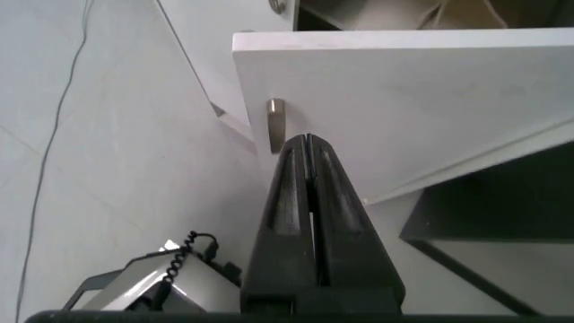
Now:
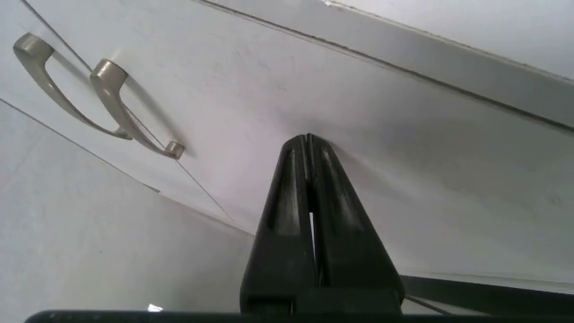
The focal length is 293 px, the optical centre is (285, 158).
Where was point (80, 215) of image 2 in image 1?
[153, 121]
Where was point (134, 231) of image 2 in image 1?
[196, 143]
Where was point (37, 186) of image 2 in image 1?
[121, 90]
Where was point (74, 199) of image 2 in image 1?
[150, 107]
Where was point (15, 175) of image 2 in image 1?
[105, 78]
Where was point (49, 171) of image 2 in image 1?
[133, 80]
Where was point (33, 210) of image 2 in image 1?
[116, 110]
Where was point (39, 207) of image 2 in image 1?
[122, 108]
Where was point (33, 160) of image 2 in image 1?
[121, 68]
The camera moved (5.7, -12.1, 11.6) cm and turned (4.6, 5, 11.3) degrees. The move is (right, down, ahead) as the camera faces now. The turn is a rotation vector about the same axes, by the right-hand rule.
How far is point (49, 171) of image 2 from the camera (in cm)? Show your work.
In image 1: (133, 80)
Lens distortion: small
With the camera's turn undone = (133, 80) rotated by (-4.6, -5, -11.3) degrees = (91, 136)
Disparity in x = 91 − 49 = 42 px
Pixels from centre = 91 − 285 = -194 px
Depth = (focal length × move right − pixels from centre × move ahead) ÷ disparity = (293 × 5.7 − (-194) × 11.6) ÷ 42 = (1670.1 − (-2250.4)) ÷ 42 = 3920.5 ÷ 42 = 93.3 cm
